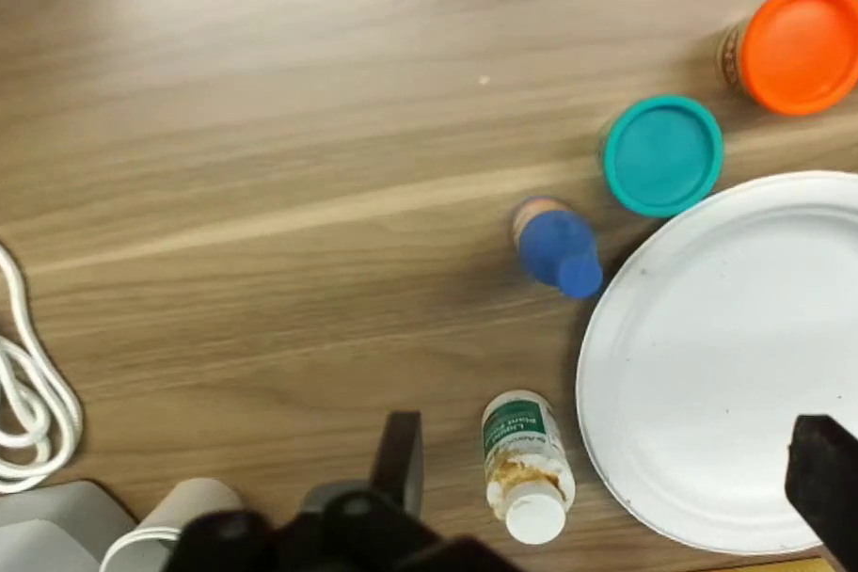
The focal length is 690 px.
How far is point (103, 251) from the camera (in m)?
0.35
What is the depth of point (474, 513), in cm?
40.9
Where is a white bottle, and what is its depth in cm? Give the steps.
Location: (527, 471)
Endpoints: (485, 480), (564, 455)
Span in the image = sqrt((564 - 485)^2 + (480 - 455)^2) = 83 px
Actual span ≈ 3.8 cm
Depth = focal length * actual span / span in the image = 690 * 3.8 / 83 = 31.6 cm
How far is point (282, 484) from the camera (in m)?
0.40
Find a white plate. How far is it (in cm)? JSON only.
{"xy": [795, 304], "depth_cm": 37.0}
